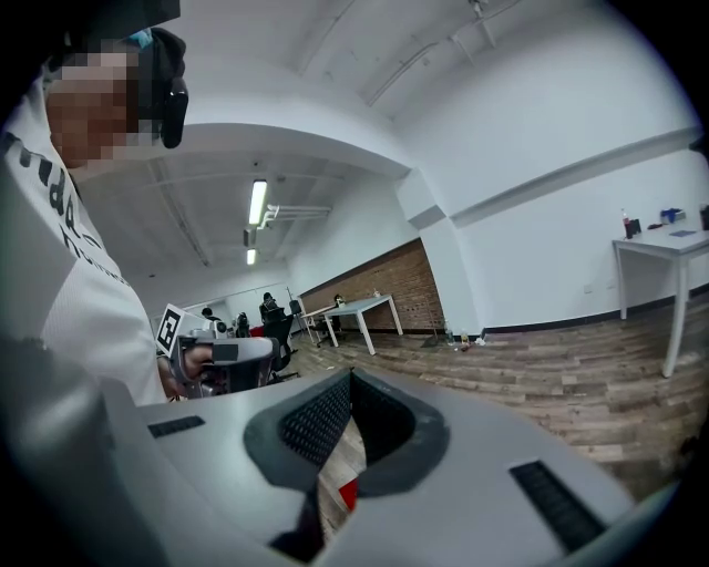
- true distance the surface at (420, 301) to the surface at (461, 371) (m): 1.22
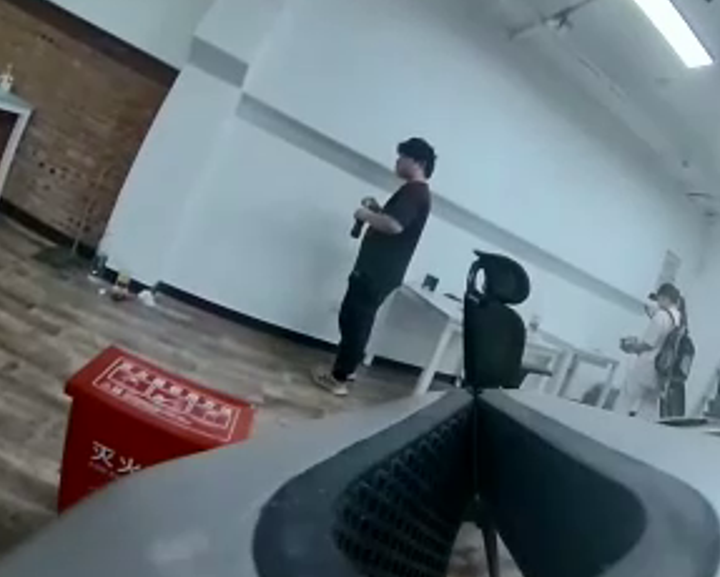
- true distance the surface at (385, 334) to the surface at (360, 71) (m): 2.05
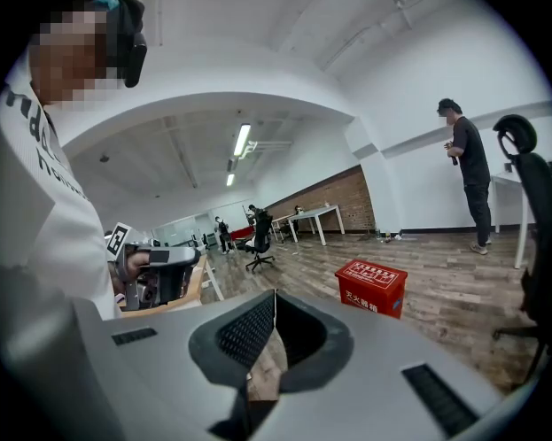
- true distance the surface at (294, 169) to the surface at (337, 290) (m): 3.44
